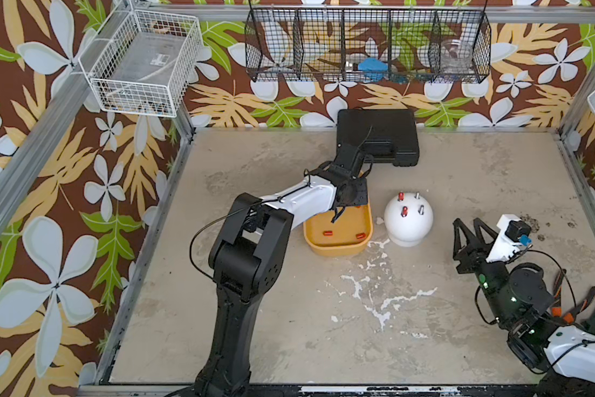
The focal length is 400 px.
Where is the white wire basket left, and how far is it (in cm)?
(155, 72), 83.4 cm
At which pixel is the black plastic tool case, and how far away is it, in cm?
(363, 134), 115.8 cm
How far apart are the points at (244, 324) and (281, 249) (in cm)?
14.4
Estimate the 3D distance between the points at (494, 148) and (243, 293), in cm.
88.2
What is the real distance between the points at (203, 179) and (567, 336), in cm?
93.4
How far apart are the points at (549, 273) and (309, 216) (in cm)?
61.9
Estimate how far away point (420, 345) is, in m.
0.837
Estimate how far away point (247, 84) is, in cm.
113.7
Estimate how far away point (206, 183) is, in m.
1.102
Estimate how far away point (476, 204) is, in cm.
106.2
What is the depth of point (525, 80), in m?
1.129
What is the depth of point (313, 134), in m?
1.222
